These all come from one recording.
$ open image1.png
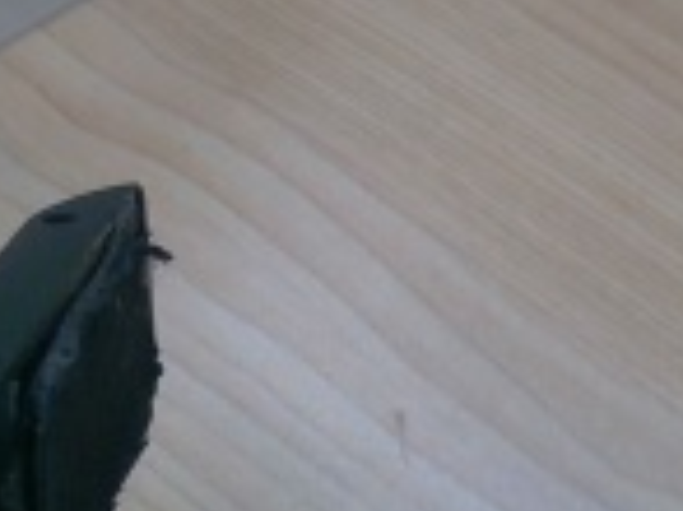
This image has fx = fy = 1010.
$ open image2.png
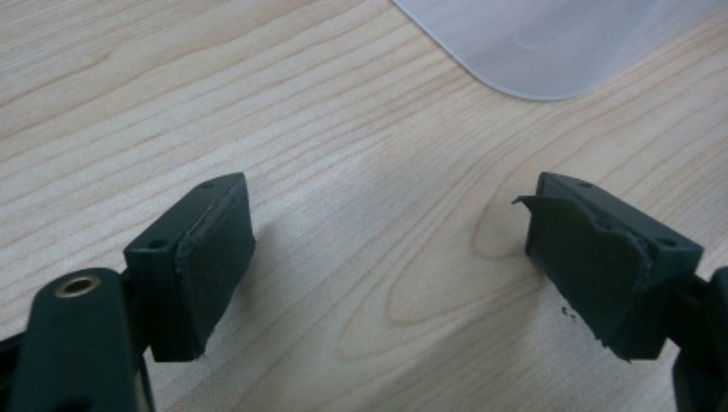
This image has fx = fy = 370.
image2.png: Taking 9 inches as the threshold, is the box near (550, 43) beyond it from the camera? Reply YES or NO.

NO

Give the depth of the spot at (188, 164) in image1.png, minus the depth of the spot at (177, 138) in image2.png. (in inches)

4.0 inches

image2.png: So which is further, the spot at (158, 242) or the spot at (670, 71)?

The spot at (670, 71)

